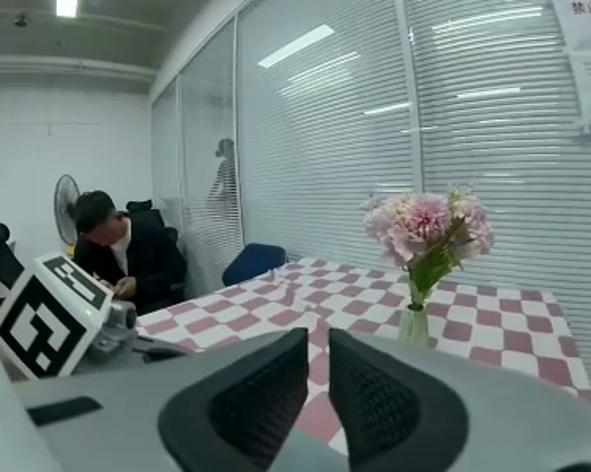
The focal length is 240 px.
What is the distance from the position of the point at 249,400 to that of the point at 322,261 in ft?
3.412

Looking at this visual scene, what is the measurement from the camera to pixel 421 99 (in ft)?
2.200

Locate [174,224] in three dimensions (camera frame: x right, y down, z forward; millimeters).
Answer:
(-1415, -119, 2636)

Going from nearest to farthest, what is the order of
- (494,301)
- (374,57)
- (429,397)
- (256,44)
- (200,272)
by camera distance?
(429,397)
(494,301)
(374,57)
(256,44)
(200,272)

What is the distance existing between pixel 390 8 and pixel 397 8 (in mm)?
40

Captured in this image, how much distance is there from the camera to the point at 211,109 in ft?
5.458

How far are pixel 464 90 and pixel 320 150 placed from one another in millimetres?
624

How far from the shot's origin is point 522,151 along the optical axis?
0.494m

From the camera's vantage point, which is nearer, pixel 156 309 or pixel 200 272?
pixel 156 309

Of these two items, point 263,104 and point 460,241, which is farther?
point 263,104

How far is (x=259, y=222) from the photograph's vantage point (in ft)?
4.638

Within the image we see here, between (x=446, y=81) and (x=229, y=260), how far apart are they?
1703 millimetres

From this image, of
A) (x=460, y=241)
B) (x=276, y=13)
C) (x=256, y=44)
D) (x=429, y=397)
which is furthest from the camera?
(x=256, y=44)

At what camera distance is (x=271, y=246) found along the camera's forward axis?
47.79 inches

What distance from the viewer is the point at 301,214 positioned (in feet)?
3.811

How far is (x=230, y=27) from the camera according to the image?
135.6 cm

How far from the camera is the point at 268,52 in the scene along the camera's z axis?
113.9cm

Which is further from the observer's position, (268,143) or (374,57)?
(268,143)

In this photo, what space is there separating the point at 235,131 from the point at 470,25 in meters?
1.359

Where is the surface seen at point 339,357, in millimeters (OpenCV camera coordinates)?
(19, 55, 99)

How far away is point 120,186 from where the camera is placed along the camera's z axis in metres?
2.804

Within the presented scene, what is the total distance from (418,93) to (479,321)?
0.744m

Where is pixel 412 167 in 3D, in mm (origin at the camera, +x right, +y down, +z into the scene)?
(411, -239, 754)
